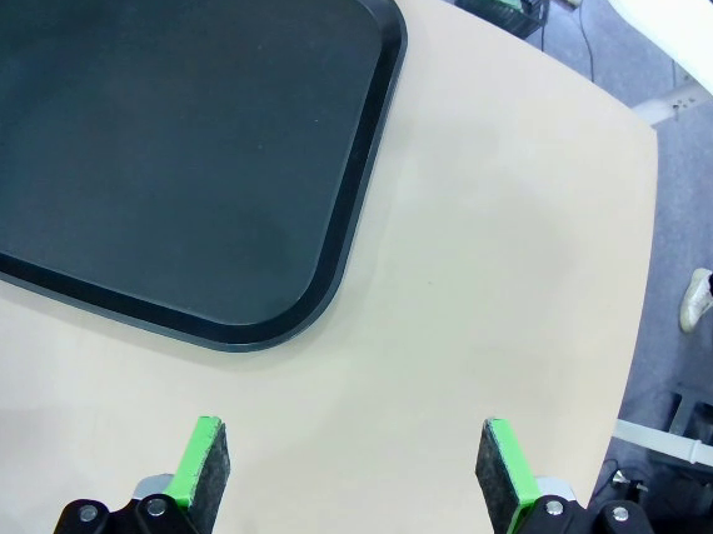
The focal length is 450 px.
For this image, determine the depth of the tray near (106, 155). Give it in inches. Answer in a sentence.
In camera coordinates, the tray near (106, 155) has a depth of 9.4 inches.

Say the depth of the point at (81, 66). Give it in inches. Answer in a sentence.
In this image, the depth of the point at (81, 66) is roughly 9.3 inches.

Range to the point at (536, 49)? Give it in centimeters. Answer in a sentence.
The camera is separated from the point at (536, 49) by 31.7 centimeters.

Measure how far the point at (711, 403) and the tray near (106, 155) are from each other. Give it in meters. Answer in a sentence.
The segment joining the point at (711, 403) and the tray near (106, 155) has a length of 1.821 meters.

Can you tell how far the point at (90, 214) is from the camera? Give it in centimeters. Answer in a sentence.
From where the picture was taken, the point at (90, 214) is about 23.4 centimeters away.

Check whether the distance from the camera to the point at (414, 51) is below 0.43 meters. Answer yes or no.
yes

